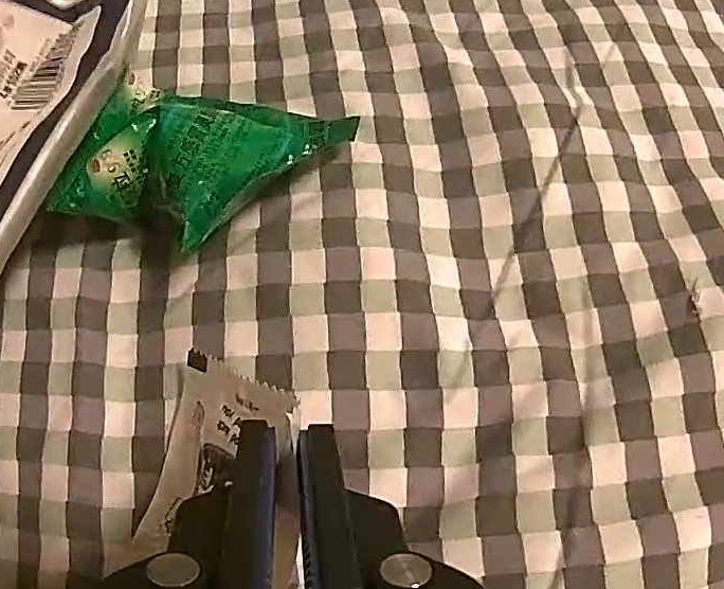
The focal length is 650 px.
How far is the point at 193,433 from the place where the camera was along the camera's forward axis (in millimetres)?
160

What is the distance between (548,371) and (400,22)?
133mm

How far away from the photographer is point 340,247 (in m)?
0.181

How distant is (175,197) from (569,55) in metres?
0.141

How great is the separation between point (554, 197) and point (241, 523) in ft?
0.442

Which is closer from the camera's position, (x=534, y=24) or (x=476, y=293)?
(x=476, y=293)

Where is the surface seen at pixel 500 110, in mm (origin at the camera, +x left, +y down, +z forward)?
(-45, -58, 199)

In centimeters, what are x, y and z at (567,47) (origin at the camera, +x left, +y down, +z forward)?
(-7.4, -8.5, 21.0)

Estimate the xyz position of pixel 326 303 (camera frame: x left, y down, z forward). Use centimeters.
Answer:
(0.9, 0.2, 17.4)

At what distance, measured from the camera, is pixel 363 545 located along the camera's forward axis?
8.8cm

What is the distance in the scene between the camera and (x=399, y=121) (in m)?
0.200

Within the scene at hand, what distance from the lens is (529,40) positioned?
0.212 meters

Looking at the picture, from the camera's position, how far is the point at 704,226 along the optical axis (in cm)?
17.6

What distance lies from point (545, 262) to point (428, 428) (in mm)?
56

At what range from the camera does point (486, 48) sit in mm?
211

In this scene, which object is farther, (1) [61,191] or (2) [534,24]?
(2) [534,24]

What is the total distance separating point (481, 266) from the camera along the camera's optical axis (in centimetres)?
17.7

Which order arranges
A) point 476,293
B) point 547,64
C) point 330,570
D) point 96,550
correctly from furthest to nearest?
point 547,64, point 476,293, point 96,550, point 330,570

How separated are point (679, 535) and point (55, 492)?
6.29 inches

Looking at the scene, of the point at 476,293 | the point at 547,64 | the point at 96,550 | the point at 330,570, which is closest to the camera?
the point at 330,570

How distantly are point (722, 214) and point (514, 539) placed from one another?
114 mm

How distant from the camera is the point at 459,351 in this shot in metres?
0.167

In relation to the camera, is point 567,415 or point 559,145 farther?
point 559,145
